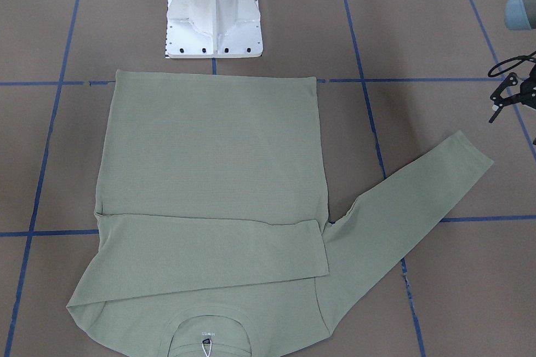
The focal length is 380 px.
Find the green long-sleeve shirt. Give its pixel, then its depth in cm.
(219, 249), 80.8 cm
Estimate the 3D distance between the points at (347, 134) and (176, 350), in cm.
63.1
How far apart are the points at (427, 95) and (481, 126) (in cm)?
15.4
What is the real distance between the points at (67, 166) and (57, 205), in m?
0.096
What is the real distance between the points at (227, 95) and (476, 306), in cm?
73.8
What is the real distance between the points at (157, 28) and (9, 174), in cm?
54.9
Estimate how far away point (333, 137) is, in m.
0.944
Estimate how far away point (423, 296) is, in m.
0.789
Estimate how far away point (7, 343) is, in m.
0.724
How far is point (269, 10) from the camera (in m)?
1.116
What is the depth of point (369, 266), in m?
0.808
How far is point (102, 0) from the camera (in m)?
1.109
